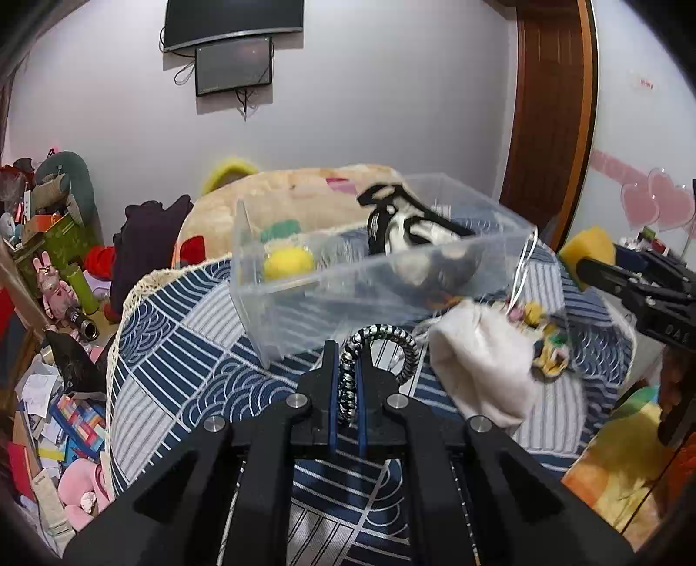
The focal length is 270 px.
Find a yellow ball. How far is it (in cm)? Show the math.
Location: (288, 262)
Endpoints: (263, 266), (312, 256)
Span in the image = sqrt((312 - 263)^2 + (266 - 256)^2) = 50 px
Real span: about 4.5 cm
Depth = focal length * real span / span in the image = 270 * 4.5 / 50 = 24.3 cm
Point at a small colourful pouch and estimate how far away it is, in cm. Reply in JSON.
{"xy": [548, 348], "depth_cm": 15.7}
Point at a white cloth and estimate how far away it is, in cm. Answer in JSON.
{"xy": [479, 366], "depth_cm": 13.2}
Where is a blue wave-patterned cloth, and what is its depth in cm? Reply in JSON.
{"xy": [182, 348], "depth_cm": 20.2}
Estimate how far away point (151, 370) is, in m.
0.180
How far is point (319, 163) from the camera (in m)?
1.473
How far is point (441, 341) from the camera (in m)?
0.164
